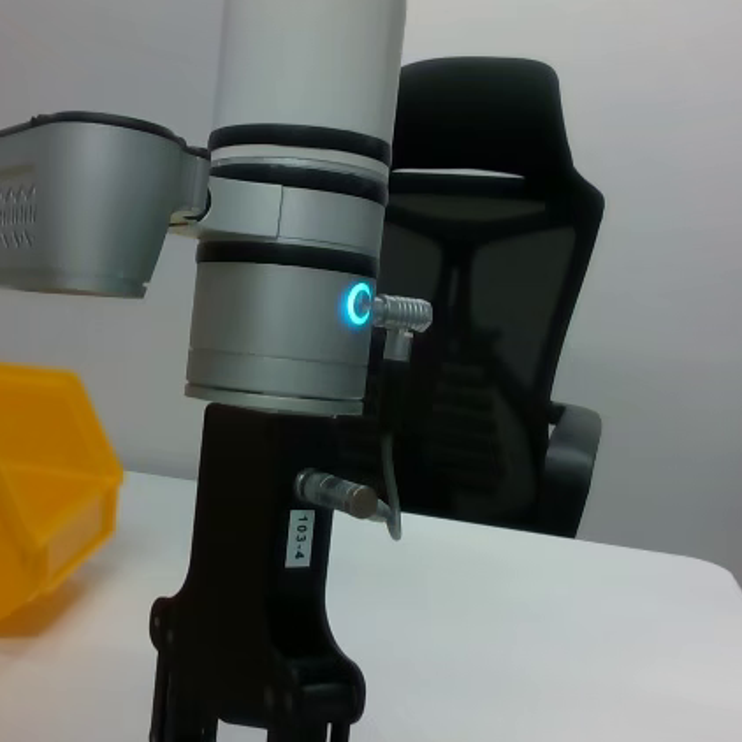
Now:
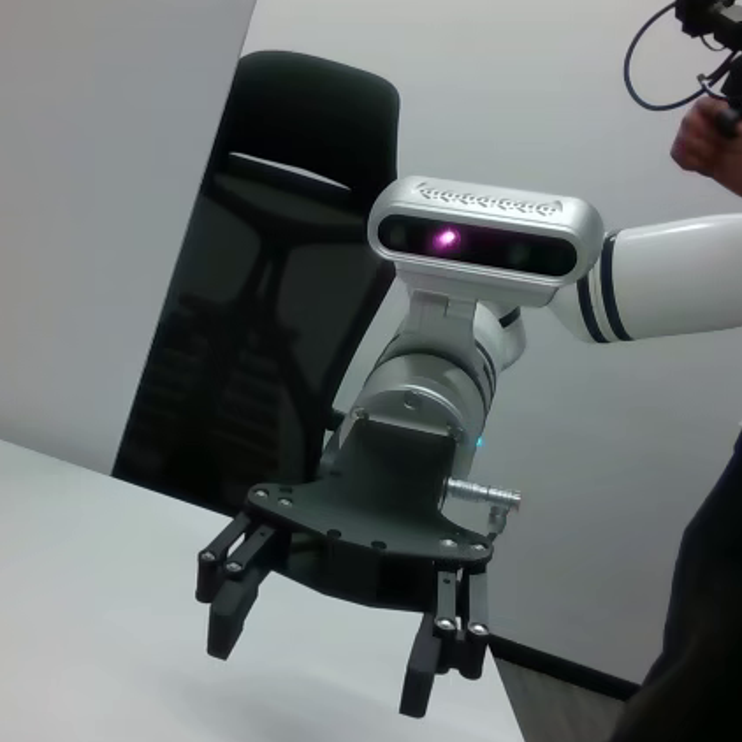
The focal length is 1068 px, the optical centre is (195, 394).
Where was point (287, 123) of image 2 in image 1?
[447, 128]
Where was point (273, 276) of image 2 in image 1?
[462, 281]
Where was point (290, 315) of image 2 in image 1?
[488, 316]
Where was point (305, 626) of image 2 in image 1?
[541, 614]
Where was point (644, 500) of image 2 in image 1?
out of view
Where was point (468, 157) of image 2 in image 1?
[650, 117]
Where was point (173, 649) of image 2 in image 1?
[407, 651]
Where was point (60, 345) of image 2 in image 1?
hidden
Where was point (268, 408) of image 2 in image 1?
[482, 414]
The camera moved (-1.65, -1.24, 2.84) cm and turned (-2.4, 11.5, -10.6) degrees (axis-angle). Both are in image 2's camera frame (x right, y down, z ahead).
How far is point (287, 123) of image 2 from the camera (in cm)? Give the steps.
In image 1: (447, 128)
Lens distortion: small
Corrected for the turn = (447, 128) rotated by (2.4, -11.5, 10.6) degrees = (278, 120)
Disparity in x = 278 − 287 = -9 px, too small to triangulate
Depth ≈ 185.7 cm
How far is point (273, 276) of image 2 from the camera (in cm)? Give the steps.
In image 1: (462, 281)
Lens distortion: small
Corrected for the turn = (462, 281) rotated by (2.4, -11.5, 10.6) degrees = (264, 270)
Disparity in x = 264 − 273 = -9 px, too small to triangulate
Depth ≈ 190.5 cm
